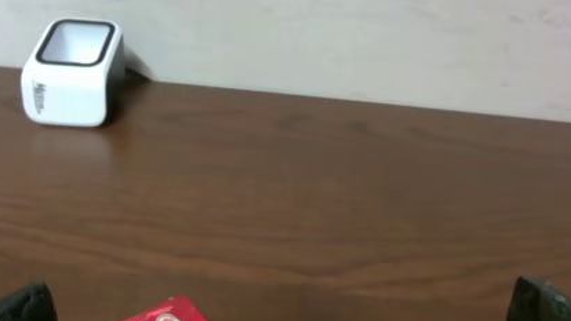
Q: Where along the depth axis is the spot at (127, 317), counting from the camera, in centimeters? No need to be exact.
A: The spot at (127, 317) sits about 29 cm away.
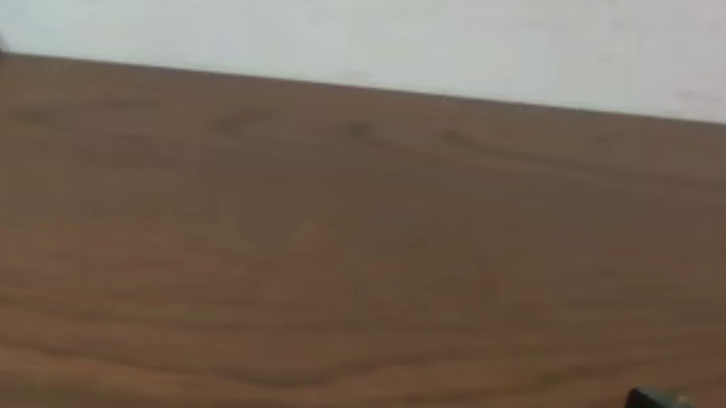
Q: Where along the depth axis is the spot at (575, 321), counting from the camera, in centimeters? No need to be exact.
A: The spot at (575, 321) sits about 41 cm away.
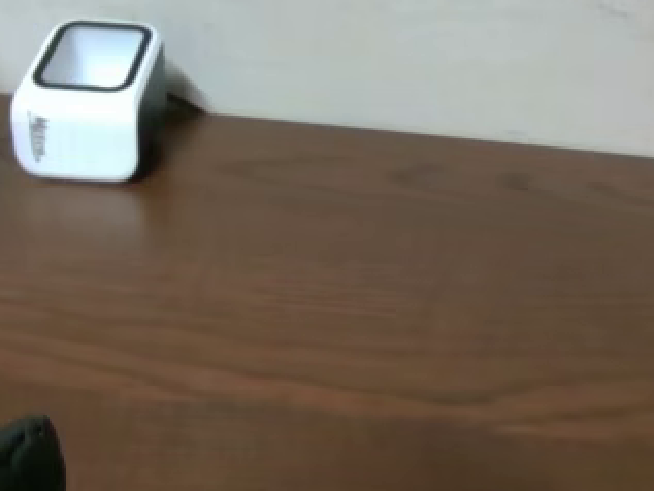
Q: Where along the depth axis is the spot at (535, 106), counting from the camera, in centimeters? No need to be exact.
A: The spot at (535, 106) sits about 57 cm away.
